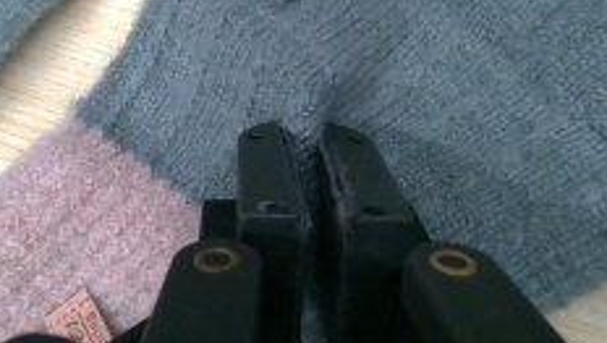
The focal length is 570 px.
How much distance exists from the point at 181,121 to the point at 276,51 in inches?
0.77

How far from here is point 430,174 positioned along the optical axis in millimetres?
92

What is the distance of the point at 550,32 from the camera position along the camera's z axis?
9.0 centimetres

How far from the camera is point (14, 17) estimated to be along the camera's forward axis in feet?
0.363

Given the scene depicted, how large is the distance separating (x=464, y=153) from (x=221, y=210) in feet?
0.125

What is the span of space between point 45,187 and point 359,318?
5.5 centimetres

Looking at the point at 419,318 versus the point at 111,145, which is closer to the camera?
the point at 419,318

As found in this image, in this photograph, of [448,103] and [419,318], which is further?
[448,103]

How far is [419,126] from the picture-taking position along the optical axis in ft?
0.299

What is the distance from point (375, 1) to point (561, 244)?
46 mm

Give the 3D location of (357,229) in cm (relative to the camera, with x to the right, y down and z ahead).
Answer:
(0.6, 0.7, 7.3)

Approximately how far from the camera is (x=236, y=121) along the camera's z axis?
3.63 inches

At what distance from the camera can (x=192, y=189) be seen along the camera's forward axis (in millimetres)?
93

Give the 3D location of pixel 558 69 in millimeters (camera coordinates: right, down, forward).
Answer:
(38, -16, 89)

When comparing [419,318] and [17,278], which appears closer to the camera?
[419,318]

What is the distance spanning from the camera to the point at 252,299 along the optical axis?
62 mm

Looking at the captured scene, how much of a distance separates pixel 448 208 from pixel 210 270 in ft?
0.139

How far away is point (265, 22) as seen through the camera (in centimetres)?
9.2

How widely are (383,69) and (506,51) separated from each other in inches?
0.74

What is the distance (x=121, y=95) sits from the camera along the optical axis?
9.5 centimetres

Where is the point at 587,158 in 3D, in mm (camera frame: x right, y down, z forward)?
(41, -2, 87)
